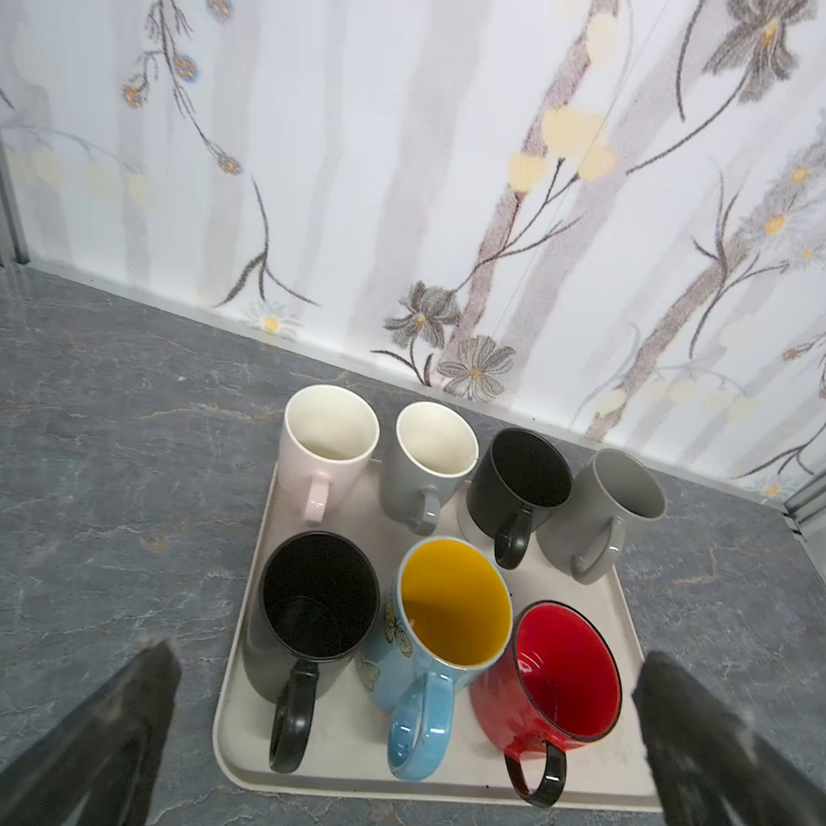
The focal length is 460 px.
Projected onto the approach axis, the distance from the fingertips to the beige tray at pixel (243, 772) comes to 10.3 cm.
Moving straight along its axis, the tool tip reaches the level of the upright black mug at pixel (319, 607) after 20.0 cm.
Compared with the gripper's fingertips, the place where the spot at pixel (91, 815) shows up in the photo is lower.
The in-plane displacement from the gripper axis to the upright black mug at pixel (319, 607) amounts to 6.6 cm left and 21.3 cm down.
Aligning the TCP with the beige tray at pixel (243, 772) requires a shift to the left.
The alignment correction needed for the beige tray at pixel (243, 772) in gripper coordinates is 10.2 cm left and 24.3 cm down.
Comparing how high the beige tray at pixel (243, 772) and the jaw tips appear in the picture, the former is lower.
